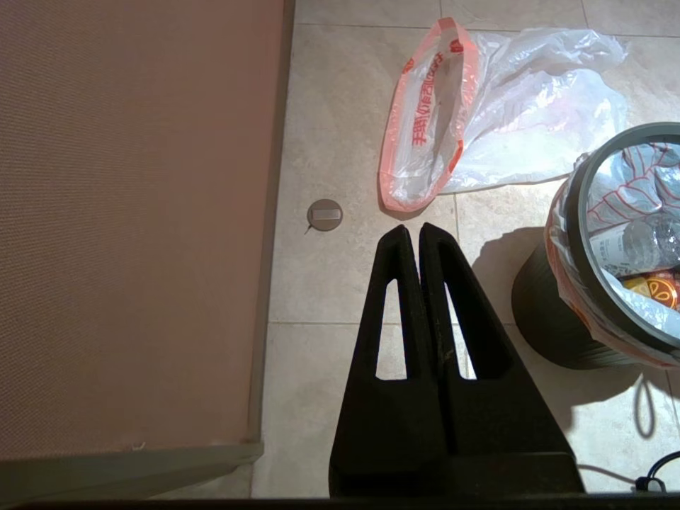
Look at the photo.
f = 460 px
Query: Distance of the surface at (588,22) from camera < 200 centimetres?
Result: yep
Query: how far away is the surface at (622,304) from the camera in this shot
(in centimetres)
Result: Around 40.0 centimetres.
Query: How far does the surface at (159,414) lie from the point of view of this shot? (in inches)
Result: That's 15.2 inches.
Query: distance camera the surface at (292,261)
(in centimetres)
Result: 74.3 centimetres, roughly.
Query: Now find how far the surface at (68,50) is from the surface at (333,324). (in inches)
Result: Best guess: 19.6 inches.
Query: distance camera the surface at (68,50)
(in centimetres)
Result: Around 28.2 centimetres.
